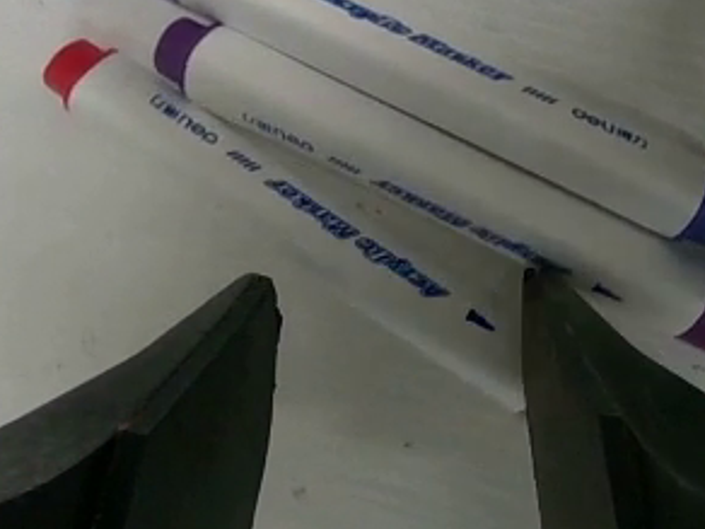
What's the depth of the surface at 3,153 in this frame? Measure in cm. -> 16.5 cm
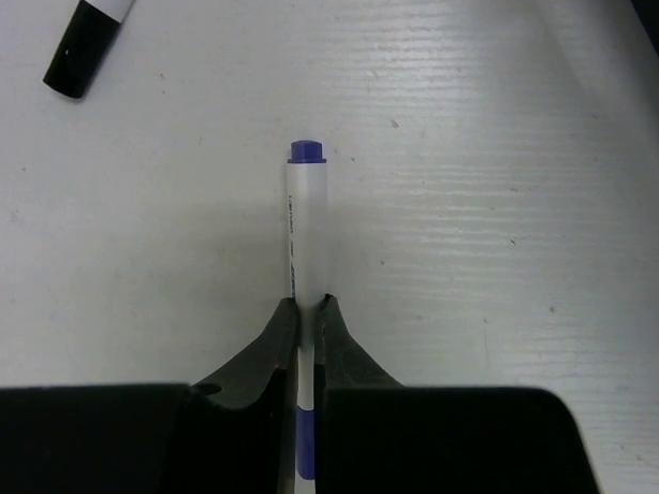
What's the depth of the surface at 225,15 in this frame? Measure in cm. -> 13.9 cm
